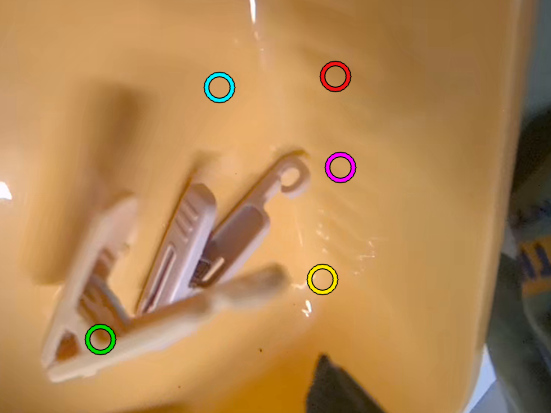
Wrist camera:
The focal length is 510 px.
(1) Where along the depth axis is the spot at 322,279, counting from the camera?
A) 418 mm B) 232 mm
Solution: B) 232 mm
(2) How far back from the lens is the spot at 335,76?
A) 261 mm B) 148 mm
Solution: B) 148 mm
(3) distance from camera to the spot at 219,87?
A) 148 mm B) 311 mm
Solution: A) 148 mm
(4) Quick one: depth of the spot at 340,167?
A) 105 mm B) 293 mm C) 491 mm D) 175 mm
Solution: D) 175 mm
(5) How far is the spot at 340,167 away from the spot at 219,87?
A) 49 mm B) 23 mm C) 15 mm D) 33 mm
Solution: A) 49 mm
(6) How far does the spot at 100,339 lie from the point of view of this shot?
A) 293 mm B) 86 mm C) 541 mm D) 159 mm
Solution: D) 159 mm
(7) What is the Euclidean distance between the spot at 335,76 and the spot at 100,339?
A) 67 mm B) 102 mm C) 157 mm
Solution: B) 102 mm
